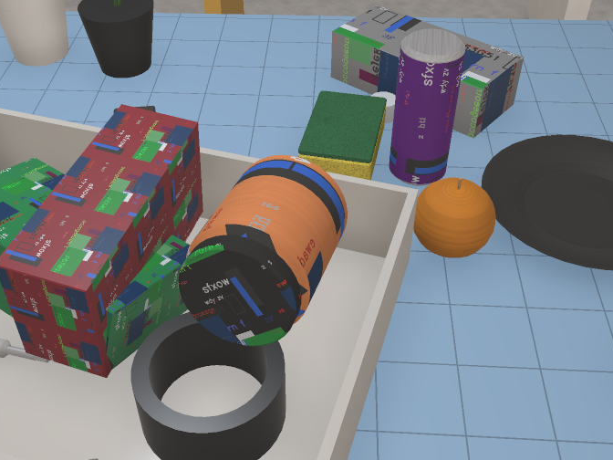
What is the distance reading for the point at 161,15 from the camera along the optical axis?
0.954 m

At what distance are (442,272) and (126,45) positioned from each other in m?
0.427

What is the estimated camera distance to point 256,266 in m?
0.446

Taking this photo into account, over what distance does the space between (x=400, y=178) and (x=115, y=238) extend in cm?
31.3

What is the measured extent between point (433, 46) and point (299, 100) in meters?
0.216

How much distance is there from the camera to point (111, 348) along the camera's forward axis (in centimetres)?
49.8

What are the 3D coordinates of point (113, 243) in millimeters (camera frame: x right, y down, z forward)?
(-120, 8, 468)

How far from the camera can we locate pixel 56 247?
1.517 ft

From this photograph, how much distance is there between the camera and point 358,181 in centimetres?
58.8

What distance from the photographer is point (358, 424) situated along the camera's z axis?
51.3 centimetres

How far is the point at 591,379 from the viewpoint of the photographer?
0.543 metres

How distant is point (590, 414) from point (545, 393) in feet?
0.102

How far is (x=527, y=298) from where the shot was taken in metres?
0.600

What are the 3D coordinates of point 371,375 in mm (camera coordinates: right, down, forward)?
(45, 102, 533)
